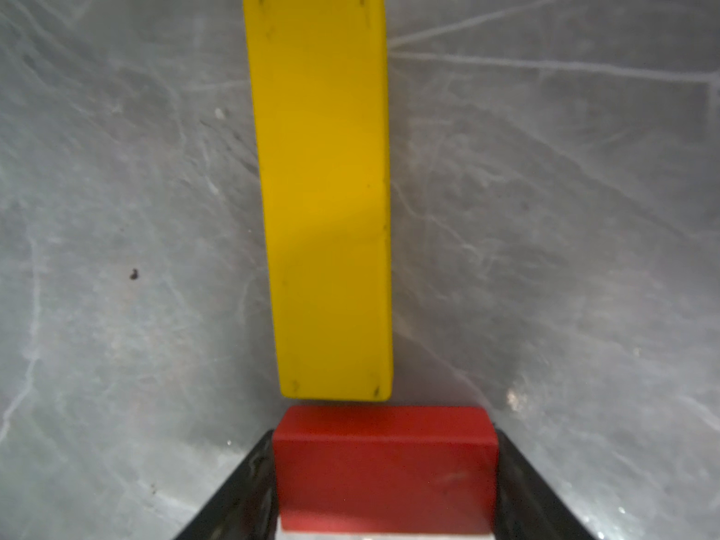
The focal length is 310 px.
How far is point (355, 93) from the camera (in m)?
0.068
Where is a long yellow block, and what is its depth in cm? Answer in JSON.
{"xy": [317, 43], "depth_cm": 6.7}
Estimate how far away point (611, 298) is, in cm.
8.5
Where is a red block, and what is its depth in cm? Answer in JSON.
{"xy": [375, 468], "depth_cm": 8.1}
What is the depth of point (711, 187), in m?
0.078
